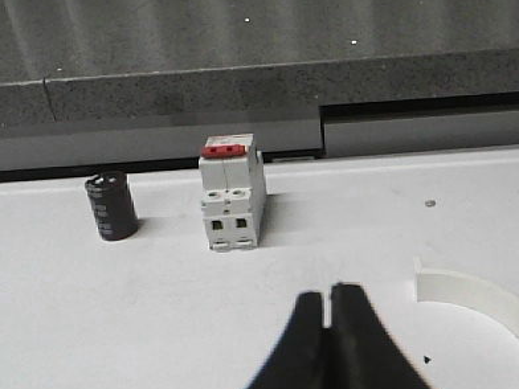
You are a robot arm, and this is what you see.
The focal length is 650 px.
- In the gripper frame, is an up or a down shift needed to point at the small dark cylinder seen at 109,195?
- It's down in the gripper's frame.
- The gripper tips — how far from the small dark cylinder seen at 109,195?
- Something like 39.9 cm.
